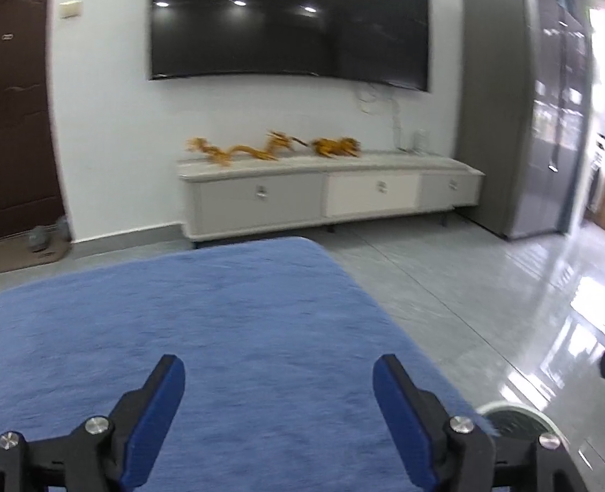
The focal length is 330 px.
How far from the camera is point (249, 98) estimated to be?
1.444 m

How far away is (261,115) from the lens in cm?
150.6

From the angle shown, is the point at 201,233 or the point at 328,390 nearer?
the point at 328,390

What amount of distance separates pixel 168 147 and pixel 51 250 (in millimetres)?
917

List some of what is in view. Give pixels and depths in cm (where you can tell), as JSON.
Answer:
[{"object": "brown door", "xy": [8, 98]}, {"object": "blue table", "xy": [204, 329], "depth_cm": 35.4}]

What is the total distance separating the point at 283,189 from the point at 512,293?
3.835 feet

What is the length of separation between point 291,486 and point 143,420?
189 millimetres

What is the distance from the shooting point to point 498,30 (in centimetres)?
147.1

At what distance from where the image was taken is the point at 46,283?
40.7 cm

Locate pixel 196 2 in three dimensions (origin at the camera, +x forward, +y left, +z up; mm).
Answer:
(1088, 430, 1069)

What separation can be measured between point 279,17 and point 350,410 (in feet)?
5.182

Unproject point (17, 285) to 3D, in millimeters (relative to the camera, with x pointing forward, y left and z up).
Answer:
(1147, 1375, -161)

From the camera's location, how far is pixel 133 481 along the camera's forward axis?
0.056m

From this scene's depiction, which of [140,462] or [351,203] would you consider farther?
[351,203]

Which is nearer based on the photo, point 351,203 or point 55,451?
point 55,451

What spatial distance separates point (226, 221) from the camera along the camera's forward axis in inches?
53.76

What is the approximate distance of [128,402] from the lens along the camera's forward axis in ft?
0.247

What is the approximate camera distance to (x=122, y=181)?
4.466 ft
